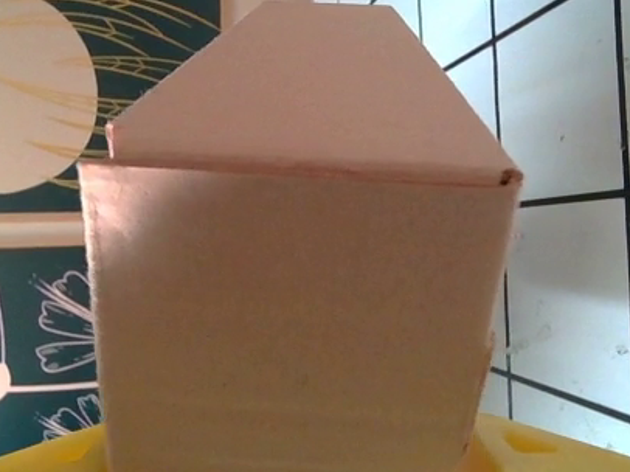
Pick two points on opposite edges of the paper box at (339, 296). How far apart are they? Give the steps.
Real size ≈ 4.1 cm
Edges: (95, 296), (494, 296)
Size in the image = 494 - 95 = 399 px
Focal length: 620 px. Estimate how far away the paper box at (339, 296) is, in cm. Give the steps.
Distance from the camera = focal length × real size / size in the image = 620 × 4.1 / 399 = 6.4 cm
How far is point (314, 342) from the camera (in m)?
0.065
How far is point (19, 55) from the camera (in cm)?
76.7
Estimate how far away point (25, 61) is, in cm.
76.9
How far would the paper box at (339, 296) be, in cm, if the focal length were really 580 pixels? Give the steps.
Distance from the camera = focal length × real size / size in the image = 580 × 4.1 / 399 = 6.0 cm
